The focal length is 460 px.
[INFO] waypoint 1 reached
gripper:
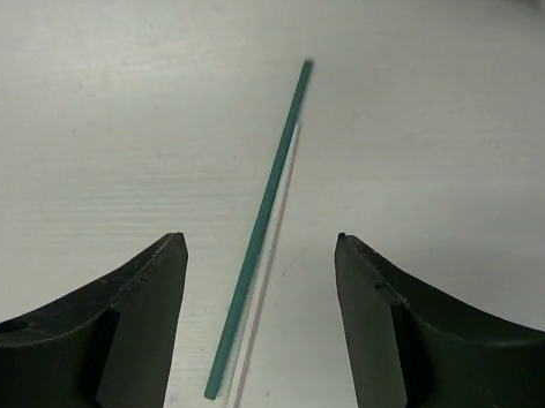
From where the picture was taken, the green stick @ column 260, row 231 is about 24cm away.
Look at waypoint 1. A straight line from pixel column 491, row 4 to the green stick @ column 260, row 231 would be 16cm long.
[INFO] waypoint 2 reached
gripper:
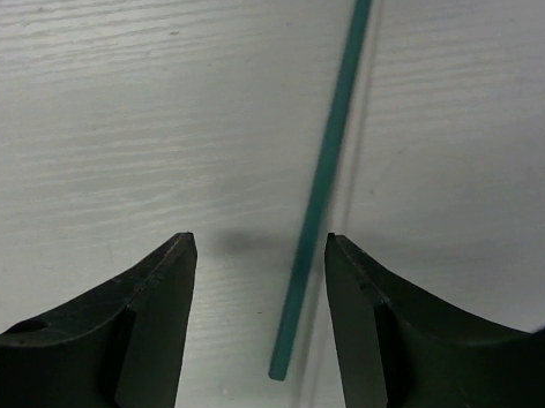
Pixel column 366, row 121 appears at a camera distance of 16cm.
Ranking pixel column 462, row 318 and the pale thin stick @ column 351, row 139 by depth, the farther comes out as the pale thin stick @ column 351, row 139.
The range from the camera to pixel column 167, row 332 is 11cm.
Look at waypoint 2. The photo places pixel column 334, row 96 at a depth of 16cm.
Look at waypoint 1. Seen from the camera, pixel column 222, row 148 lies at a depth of 24cm.
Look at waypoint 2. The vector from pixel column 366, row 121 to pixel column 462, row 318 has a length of 9cm.
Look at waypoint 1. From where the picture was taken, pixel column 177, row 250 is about 14cm away.
